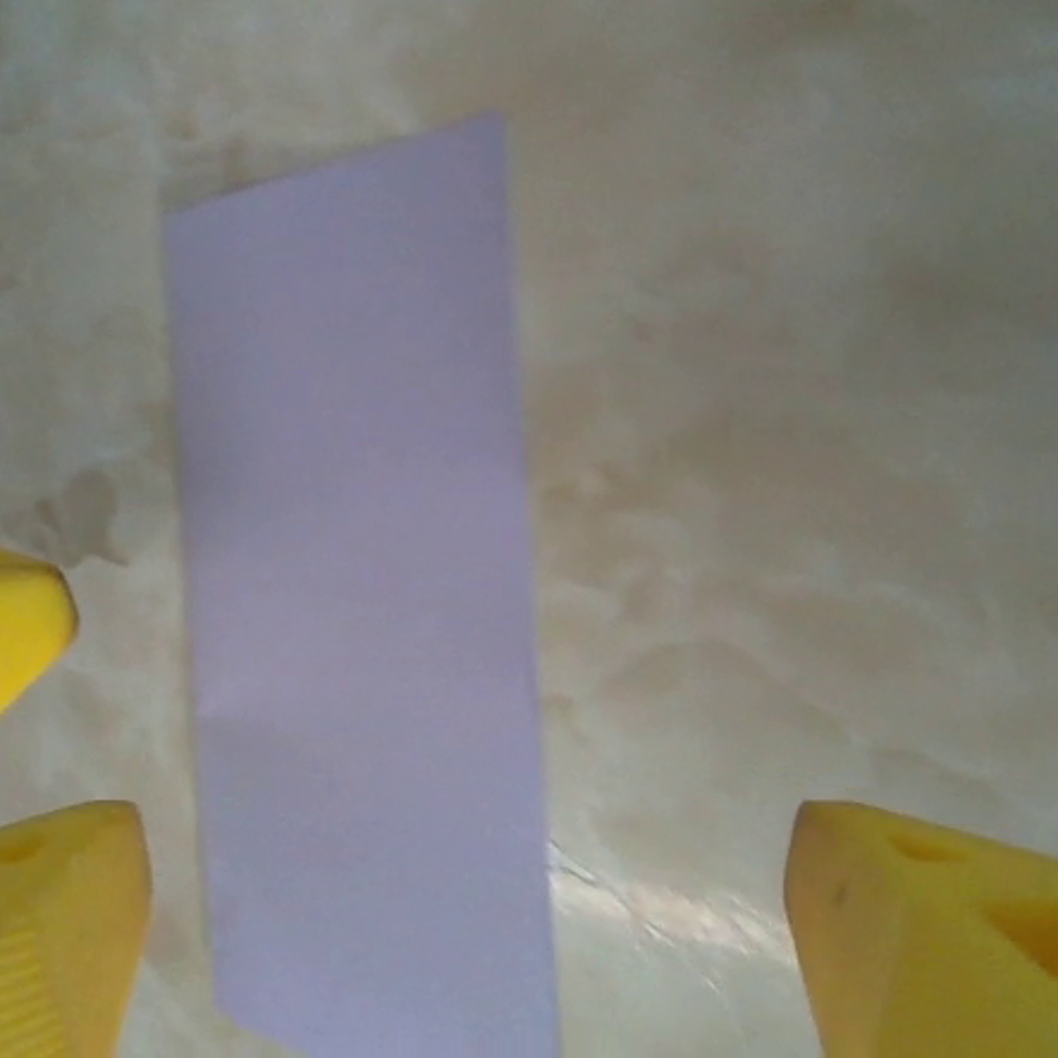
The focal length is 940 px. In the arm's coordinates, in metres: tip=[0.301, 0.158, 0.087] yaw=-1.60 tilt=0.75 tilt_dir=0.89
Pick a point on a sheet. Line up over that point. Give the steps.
Sheet: at (357, 605)
Where the gripper would land: (744, 698)
Offset right in the picture ≈ -0.084 m
Offset up in the picture ≈ 0.010 m
Picture right, in the arm's axes = (cos(yaw), sin(yaw)) = (cos(-1.60), sin(-1.60)) = (-0.029, -1.000)
Picture up, in the arm's axes = (-sin(yaw), cos(yaw)) = (1.000, -0.029)
Move = offset right × picture right + offset up × picture up = -0.084 × (-0.029, -1.000) + 0.010 × (1.000, -0.029) = (0.012, 0.084) m
Goal = tip + move = (0.301, 0.158) + (0.012, 0.084) = (0.313, 0.242) m
Distance to move = √(0.012² + 0.084²) = 0.085 m
Lined up before moving (within 0.02 m)? 0.085 ≥ 0.02, so no
